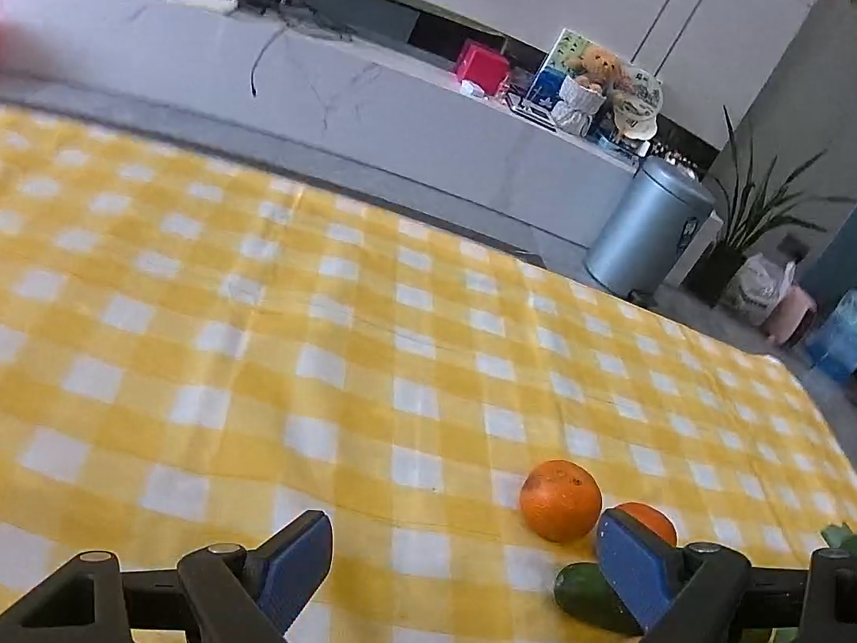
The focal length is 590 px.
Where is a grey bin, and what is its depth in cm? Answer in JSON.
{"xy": [665, 207], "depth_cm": 151.6}
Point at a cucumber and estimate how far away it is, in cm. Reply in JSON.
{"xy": [581, 592], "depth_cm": 27.9}
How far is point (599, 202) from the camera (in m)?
1.71
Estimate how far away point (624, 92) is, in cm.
168.3
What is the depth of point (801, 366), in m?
2.09
